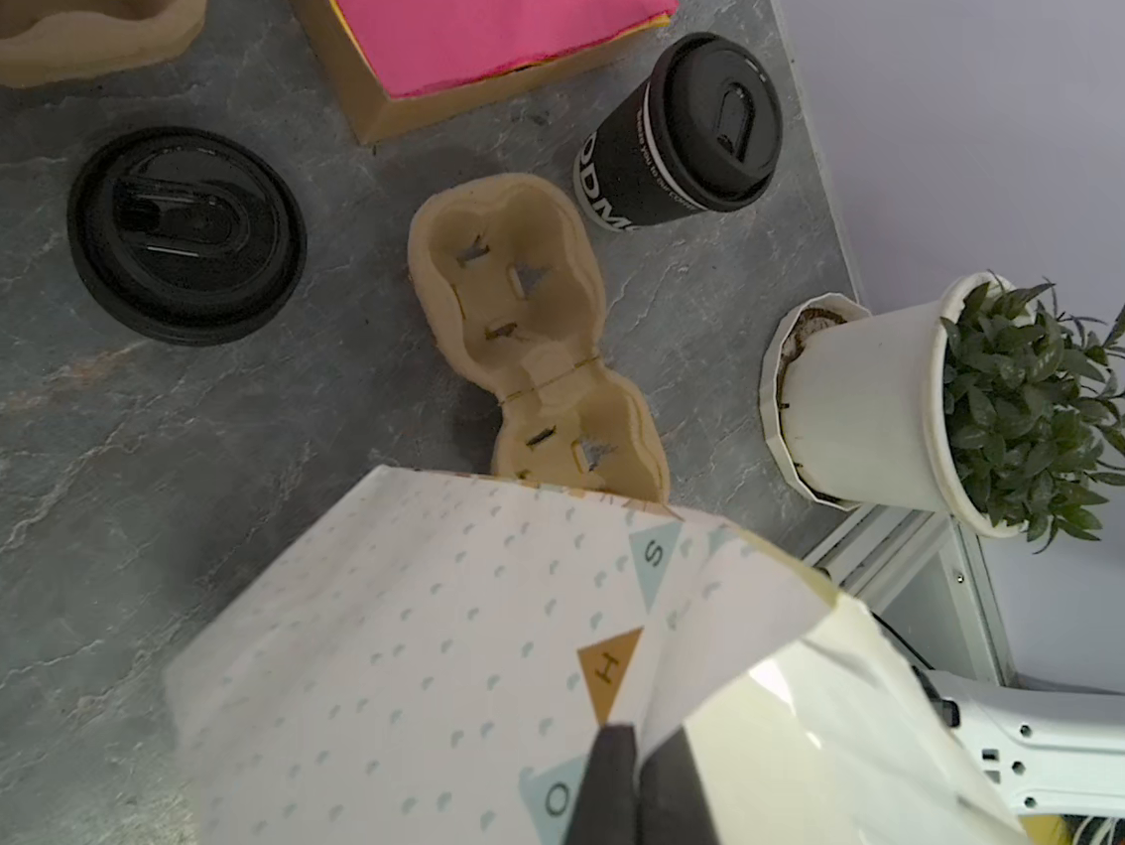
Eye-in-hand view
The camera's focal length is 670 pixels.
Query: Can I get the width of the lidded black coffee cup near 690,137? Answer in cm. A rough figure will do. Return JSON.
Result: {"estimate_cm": 9}
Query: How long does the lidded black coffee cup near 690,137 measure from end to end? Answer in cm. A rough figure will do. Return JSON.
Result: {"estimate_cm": 12}
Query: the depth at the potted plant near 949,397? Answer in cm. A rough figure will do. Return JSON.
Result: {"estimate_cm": 41}
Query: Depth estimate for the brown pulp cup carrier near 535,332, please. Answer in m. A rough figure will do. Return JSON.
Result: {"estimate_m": 0.37}
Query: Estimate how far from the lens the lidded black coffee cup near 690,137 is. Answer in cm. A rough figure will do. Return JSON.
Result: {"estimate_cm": 34}
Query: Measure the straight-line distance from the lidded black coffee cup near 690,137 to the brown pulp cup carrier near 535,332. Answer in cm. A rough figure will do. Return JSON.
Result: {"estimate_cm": 13}
